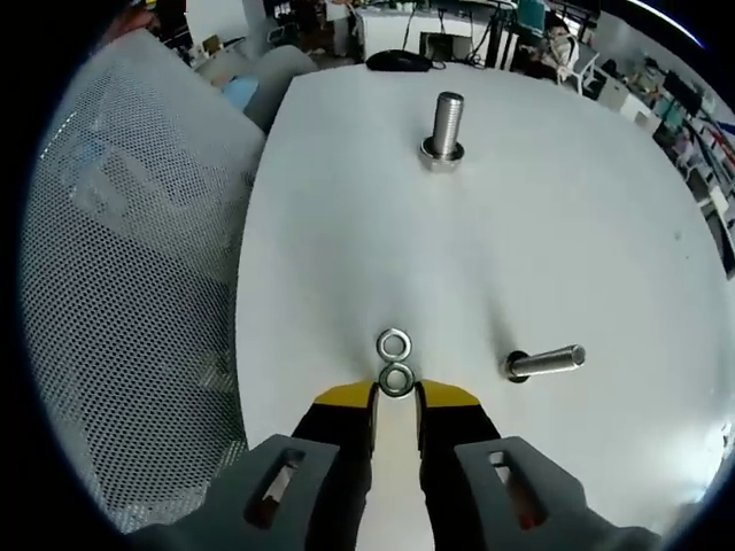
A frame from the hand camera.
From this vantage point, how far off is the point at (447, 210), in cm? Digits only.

16.8

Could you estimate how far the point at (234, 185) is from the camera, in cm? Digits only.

20.6

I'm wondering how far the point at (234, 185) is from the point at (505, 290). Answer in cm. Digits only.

26.4

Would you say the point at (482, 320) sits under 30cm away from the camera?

yes

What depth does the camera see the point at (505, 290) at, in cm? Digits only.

14.3

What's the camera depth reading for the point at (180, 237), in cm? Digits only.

14.4

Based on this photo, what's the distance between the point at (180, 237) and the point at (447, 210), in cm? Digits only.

21.3

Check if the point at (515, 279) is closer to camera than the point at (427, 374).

no

